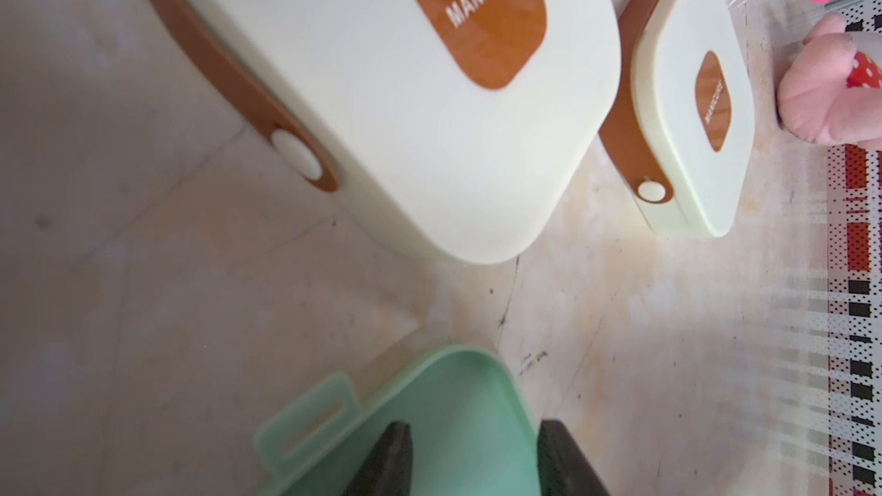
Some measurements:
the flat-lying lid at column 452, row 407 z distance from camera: 11 cm.
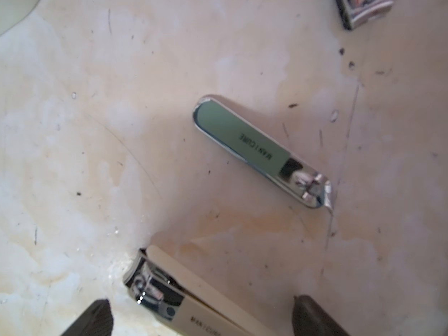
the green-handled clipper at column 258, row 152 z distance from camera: 9 cm.
